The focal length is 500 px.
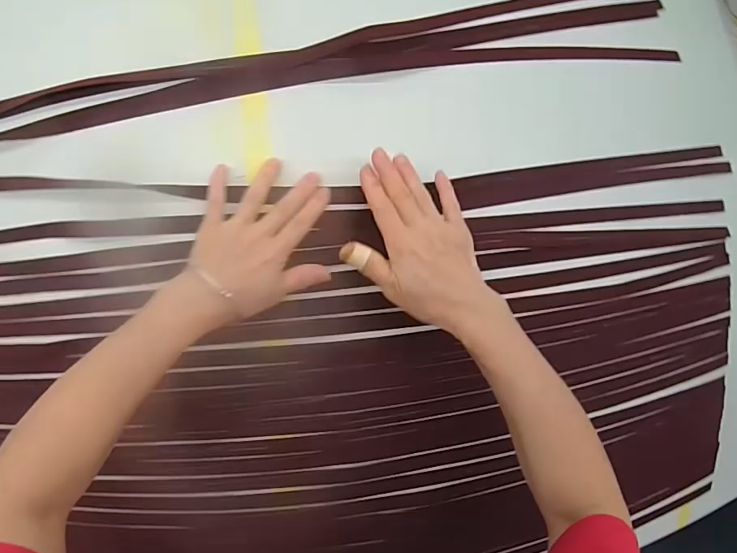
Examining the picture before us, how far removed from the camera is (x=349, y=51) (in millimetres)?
438

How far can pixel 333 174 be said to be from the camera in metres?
0.436

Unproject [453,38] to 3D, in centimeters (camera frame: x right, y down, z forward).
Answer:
(9.8, -23.7, 46.6)

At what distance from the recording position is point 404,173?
413mm

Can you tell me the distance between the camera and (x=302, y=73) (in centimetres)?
43.0

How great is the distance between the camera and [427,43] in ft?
1.501

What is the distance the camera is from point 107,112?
394mm

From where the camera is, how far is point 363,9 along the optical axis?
436 mm

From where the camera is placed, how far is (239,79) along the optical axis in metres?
0.419

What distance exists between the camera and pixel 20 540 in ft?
0.696

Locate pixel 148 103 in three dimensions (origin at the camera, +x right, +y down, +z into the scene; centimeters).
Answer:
(-19.2, -16.0, 40.2)
